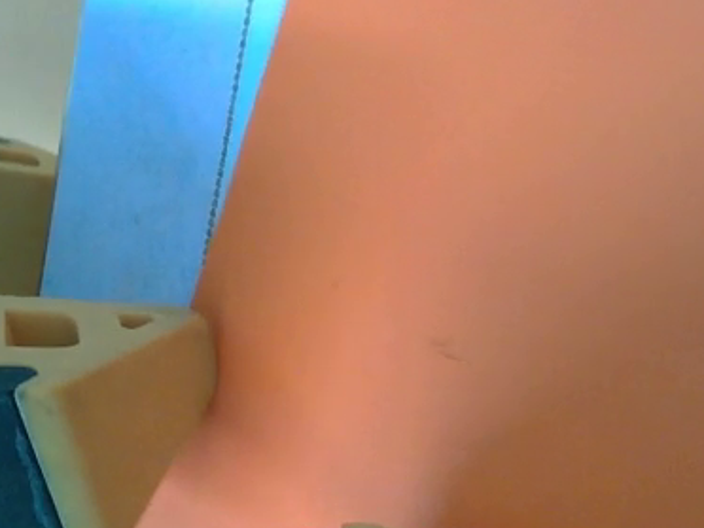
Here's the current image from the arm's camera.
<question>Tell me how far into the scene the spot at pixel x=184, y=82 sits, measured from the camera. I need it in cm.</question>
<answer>13.4</answer>
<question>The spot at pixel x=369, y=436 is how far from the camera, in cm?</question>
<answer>10.8</answer>
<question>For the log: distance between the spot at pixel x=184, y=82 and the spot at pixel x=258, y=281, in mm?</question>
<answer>40</answer>
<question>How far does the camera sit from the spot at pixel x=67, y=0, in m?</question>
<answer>0.279</answer>
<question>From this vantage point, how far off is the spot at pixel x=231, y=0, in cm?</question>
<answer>12.5</answer>
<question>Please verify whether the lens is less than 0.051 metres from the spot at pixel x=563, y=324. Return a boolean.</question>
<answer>false</answer>
